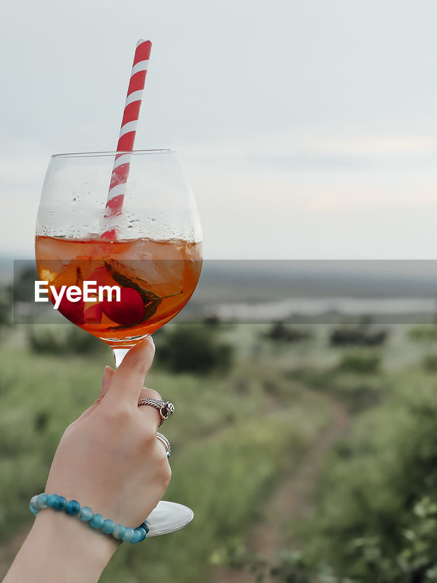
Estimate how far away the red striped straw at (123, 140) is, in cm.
72.9
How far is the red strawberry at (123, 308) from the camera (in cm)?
73.0
